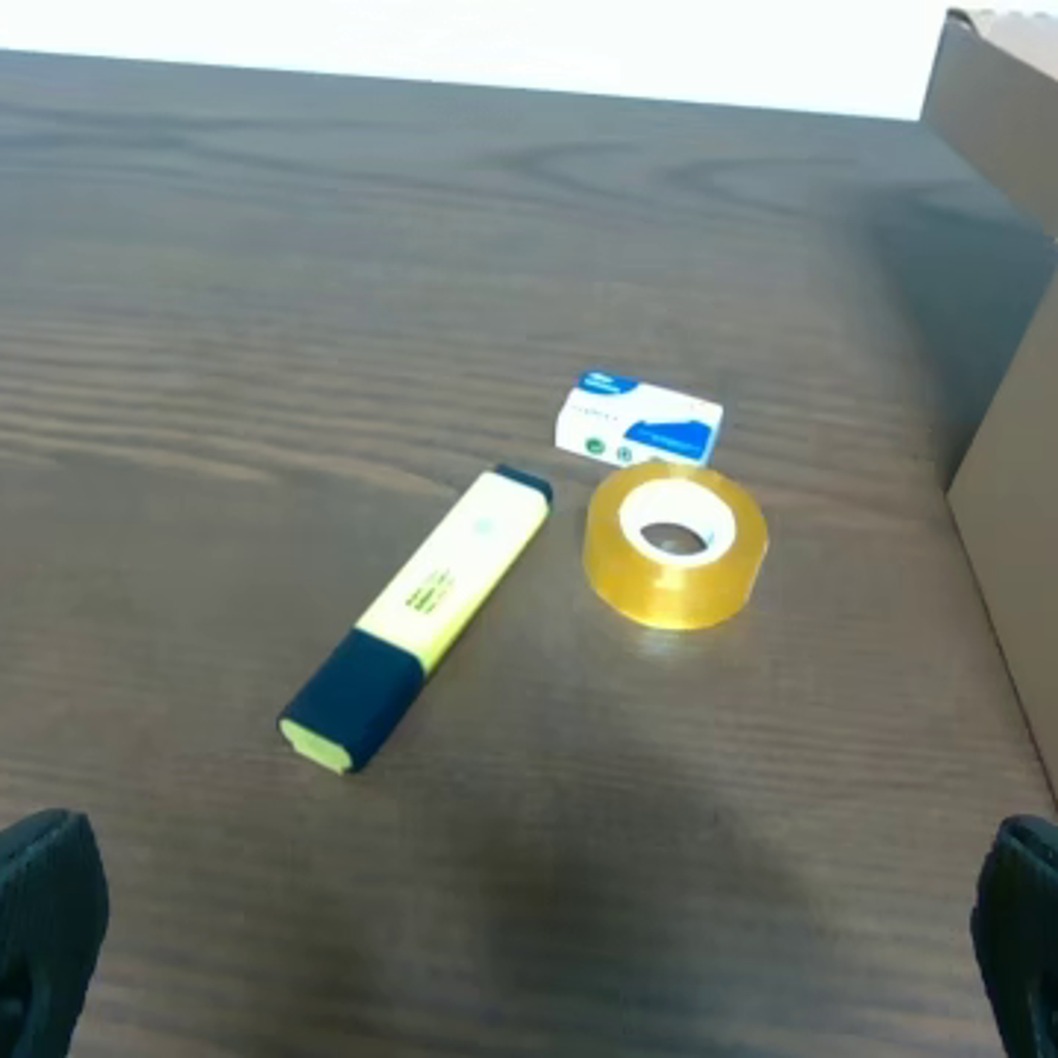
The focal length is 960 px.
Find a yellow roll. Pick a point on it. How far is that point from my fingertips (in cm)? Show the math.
Where the fingertips would meet: at (523, 866), depth ≈ 9.5 cm
Yellow roll: at (680, 592), depth ≈ 28.1 cm
Forward = object depth - fingertip depth = 28.1 - 9.5 = 18.6 cm
Right of the fingertips ≈ 4.4 cm
Down from the fingertips ≈ -1.5 cm
Straight-line distance = √(forward² + right² + down²) = √(18.6² + 4.4² + (-1.5)²) = 19.2 cm
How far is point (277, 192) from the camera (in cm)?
46.1
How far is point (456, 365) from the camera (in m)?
0.371
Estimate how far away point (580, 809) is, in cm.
24.5
